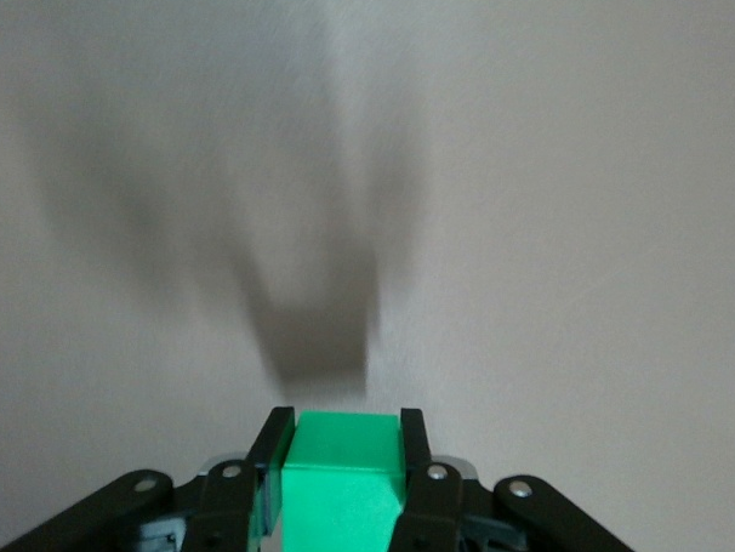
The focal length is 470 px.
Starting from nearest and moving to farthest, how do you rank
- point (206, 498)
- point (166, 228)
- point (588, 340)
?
1. point (206, 498)
2. point (166, 228)
3. point (588, 340)

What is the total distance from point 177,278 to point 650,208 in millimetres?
181

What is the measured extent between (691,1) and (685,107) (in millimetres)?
35

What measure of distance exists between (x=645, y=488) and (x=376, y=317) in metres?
0.15

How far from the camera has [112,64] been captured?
155mm

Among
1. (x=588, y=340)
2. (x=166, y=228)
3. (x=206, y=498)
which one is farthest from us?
(x=588, y=340)

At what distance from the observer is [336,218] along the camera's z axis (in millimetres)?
171

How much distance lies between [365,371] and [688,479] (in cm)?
16.4

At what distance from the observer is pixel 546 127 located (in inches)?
6.61

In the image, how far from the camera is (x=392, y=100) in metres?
0.16

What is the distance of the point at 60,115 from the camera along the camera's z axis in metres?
0.16

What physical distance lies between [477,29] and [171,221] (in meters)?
0.12

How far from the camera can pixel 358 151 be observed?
0.17 m

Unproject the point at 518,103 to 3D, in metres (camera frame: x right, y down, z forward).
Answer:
(0.054, -0.061, 0.165)

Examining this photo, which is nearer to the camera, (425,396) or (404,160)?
(404,160)

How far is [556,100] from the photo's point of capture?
166 mm

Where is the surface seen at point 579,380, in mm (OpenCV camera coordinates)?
(90, 44, 197)

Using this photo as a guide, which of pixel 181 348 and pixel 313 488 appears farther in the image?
pixel 181 348

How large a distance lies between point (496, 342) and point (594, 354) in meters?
0.04

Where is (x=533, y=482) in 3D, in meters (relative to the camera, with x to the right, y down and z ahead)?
(0.039, 0.049, 0.109)

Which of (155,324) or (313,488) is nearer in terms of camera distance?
(313,488)

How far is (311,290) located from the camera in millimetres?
178

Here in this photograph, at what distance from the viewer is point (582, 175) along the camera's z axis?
17.4 cm
